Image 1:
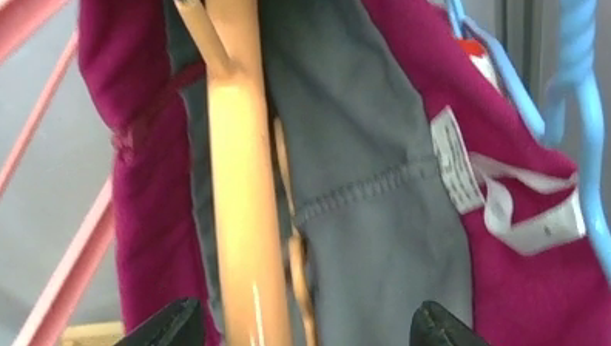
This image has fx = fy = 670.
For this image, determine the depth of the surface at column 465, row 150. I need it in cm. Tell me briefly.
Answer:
I'd say 14.7 centimeters.
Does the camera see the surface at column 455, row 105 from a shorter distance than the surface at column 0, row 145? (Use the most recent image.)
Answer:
yep
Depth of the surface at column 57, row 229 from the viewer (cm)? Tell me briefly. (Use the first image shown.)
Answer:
Close to 58.1 centimeters.
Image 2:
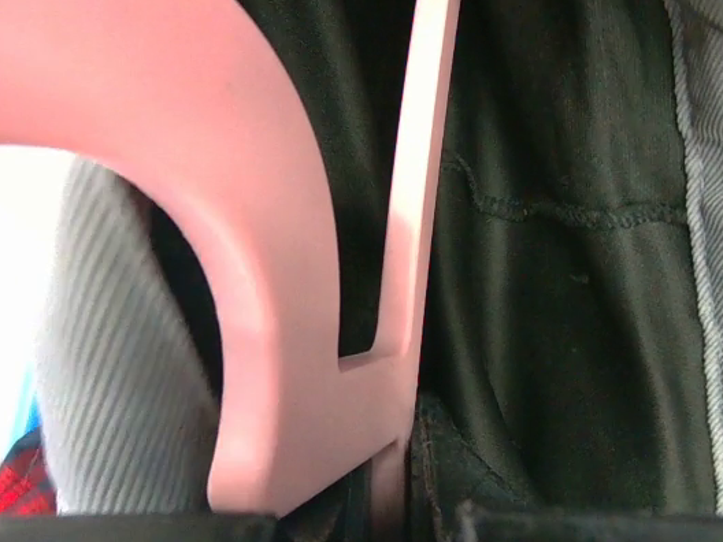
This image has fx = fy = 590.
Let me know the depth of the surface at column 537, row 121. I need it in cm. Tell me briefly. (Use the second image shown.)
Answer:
Its depth is about 14.1 centimeters.
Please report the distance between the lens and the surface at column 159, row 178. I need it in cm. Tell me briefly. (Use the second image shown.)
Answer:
6.3 centimeters, roughly.
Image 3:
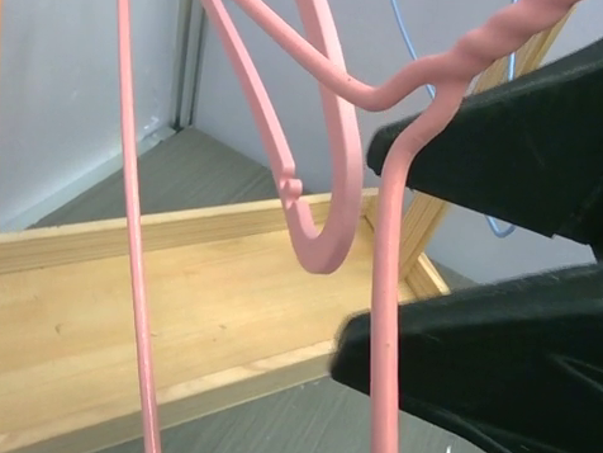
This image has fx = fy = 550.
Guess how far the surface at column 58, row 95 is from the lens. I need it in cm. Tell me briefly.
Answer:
Depth: 61.2 centimeters.
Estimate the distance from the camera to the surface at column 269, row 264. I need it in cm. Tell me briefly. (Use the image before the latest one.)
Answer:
Approximately 7.4 centimeters.
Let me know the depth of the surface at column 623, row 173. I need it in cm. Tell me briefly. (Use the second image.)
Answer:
It's 13.8 centimeters away.
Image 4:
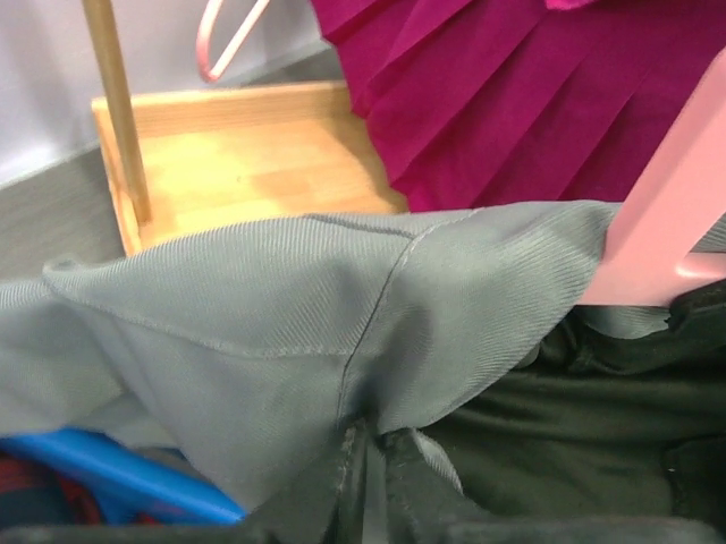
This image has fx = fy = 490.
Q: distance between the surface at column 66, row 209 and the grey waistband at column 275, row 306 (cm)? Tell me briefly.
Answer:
Somewhere around 45.2 centimeters.
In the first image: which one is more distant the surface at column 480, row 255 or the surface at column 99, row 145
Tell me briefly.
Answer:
The surface at column 99, row 145 is deeper.
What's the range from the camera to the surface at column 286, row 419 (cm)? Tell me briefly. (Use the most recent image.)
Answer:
The surface at column 286, row 419 sits about 12.5 centimeters away.
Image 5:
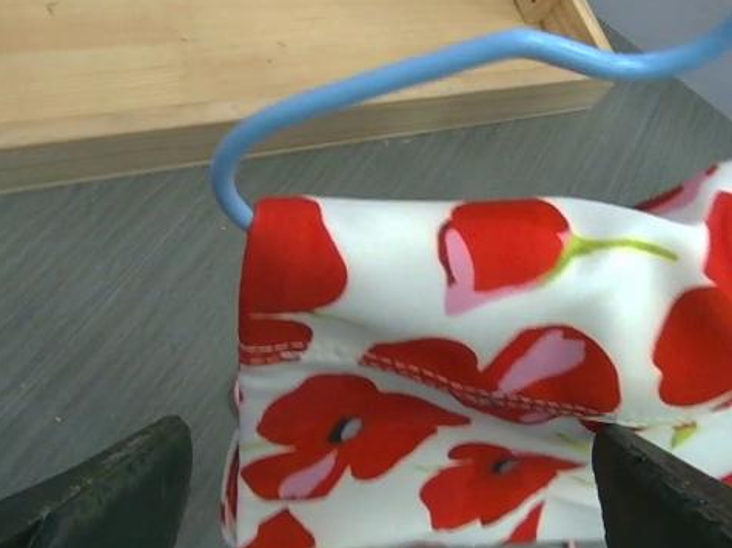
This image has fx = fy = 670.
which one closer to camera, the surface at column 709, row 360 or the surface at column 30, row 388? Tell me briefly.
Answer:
The surface at column 709, row 360 sits closer.
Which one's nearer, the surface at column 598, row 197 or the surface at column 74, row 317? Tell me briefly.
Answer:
the surface at column 74, row 317
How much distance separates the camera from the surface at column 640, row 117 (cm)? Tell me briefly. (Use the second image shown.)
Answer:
Close to 14.0 centimeters.
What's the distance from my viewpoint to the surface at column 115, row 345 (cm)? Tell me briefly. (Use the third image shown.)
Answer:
Close to 52.2 centimeters.
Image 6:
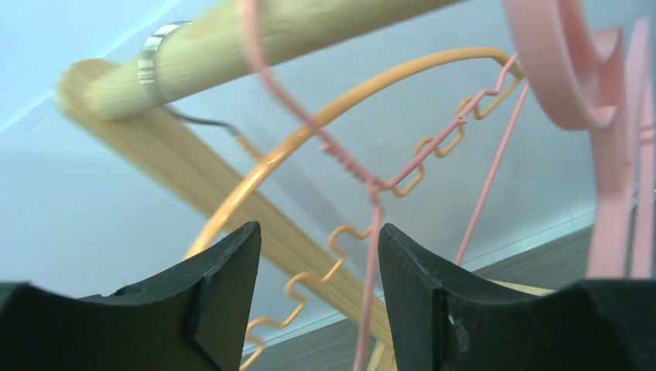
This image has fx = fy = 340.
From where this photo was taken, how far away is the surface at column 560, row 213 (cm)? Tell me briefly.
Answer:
I'd say 56.6 centimeters.
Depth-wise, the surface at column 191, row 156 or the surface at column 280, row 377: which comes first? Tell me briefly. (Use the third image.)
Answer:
Pretty sure it's the surface at column 280, row 377.
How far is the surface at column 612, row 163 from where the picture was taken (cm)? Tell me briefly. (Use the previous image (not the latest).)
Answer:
I'd estimate 53.6 centimeters.
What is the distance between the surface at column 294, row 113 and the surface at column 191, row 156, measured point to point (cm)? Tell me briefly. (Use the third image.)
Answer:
Estimated: 13.1 centimeters.
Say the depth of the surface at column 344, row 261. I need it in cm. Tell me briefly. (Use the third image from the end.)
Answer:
It's 10.9 centimeters away.
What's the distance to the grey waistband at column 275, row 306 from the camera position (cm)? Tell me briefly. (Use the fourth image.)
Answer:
Maybe 11.8 centimeters.
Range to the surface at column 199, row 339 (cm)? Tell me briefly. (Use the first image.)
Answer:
I'd say 14.1 centimeters.
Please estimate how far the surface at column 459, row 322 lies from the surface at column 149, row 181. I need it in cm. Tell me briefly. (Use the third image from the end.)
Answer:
It comes to 46.4 centimeters.
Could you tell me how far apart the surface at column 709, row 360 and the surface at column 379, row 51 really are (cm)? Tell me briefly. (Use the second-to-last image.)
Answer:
About 40.2 centimeters.
